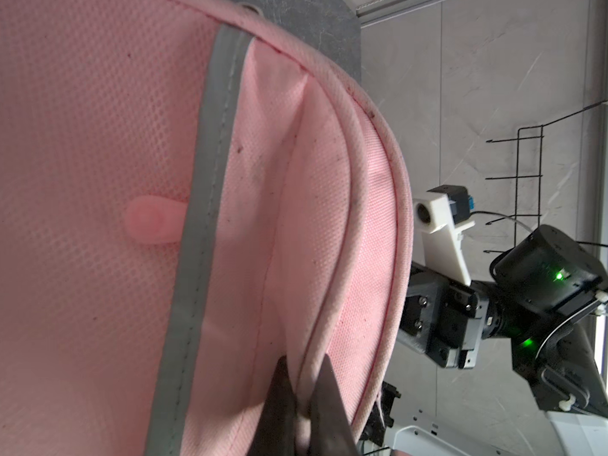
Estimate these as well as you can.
Compare the spot at x=265, y=163 with the spot at x=528, y=212: which one is closer to the camera?
[1] the spot at x=265, y=163
[2] the spot at x=528, y=212
1
How far into the scene is the spot at x=519, y=345, counting from the camera?
[1] 17.0 inches
[2] 7.5 inches
[3] 11.2 inches
3
How far from the spot at x=198, y=114 is the spot at x=168, y=184, in inches?
0.8 inches
the camera and the spot at x=168, y=184 more than 1.8 inches apart?
[1] No
[2] Yes
2
